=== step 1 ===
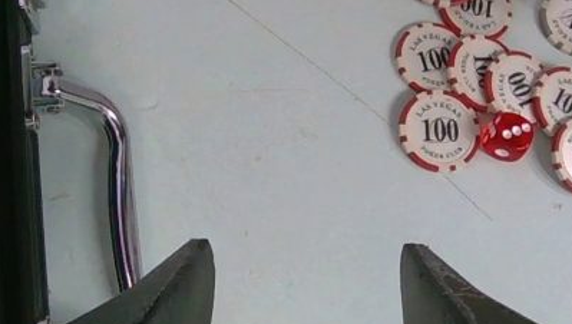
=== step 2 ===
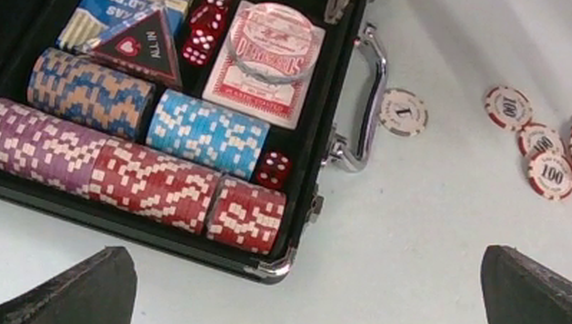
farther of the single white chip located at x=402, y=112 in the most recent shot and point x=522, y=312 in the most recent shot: The single white chip located at x=402, y=112 in the most recent shot.
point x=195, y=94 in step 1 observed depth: 28 centimetres.
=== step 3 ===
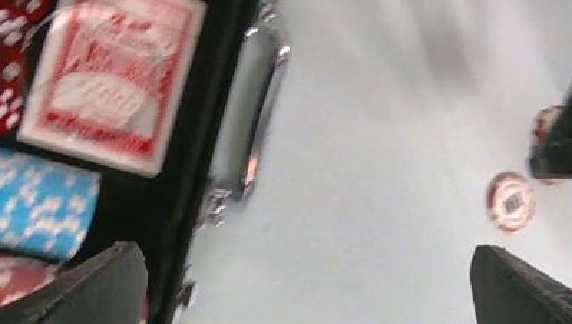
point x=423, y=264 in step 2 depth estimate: 41 centimetres.
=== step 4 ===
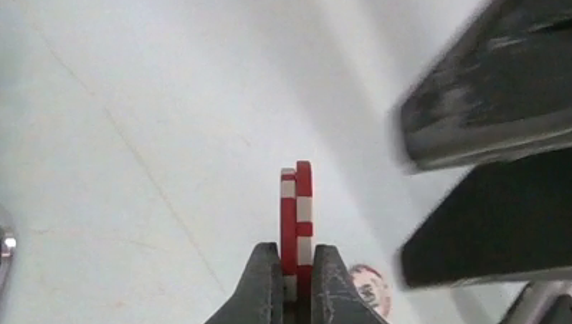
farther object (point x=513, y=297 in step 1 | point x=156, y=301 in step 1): Point x=513, y=297 in step 1.
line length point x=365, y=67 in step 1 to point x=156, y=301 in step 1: 21 centimetres.
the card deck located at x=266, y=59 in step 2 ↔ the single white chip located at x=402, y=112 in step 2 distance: 11 centimetres.
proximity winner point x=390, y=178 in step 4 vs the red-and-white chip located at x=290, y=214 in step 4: The red-and-white chip located at x=290, y=214 in step 4.
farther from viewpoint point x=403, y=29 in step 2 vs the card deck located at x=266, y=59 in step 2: Point x=403, y=29 in step 2.
